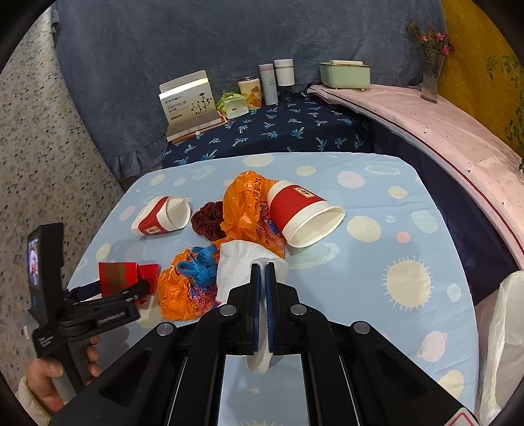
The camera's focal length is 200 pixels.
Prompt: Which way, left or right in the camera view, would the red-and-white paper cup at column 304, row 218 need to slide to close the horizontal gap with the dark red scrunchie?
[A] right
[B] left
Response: B

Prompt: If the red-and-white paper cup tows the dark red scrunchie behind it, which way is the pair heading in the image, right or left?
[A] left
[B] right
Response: B

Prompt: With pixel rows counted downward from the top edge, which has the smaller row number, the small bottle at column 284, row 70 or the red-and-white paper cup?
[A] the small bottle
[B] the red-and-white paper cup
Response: A

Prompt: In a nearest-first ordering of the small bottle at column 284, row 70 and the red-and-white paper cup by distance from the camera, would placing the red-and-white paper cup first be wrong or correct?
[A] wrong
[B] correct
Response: B

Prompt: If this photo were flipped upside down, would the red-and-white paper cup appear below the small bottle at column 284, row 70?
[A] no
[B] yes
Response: A

